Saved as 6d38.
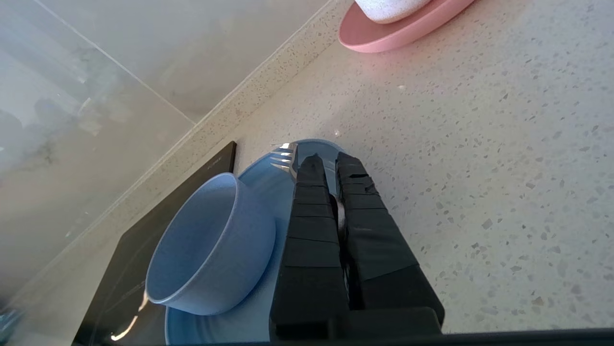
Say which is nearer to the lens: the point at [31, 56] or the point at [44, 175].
the point at [31, 56]
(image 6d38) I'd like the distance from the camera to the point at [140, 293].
14in
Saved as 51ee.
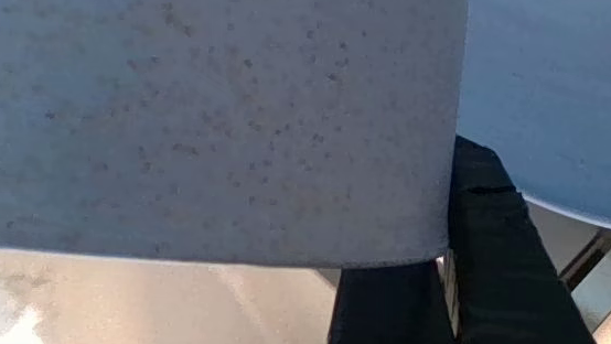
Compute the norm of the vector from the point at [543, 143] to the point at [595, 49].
1in
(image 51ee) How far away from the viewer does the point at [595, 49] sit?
6in
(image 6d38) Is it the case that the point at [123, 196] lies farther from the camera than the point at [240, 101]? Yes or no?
yes
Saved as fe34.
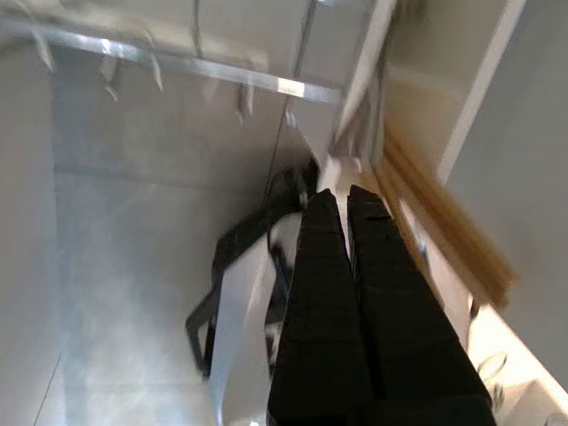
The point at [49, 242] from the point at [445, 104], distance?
25in
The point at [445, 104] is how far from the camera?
9in
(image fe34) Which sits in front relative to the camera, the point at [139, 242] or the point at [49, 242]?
the point at [49, 242]
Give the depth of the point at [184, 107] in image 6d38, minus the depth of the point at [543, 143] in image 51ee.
13in
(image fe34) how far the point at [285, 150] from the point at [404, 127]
22in
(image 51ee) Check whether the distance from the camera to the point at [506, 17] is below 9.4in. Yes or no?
yes
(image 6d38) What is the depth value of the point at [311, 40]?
18in
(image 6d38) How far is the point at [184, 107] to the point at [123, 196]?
9in
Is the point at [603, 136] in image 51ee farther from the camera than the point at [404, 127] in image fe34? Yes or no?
no
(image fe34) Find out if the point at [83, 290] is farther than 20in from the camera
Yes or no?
yes
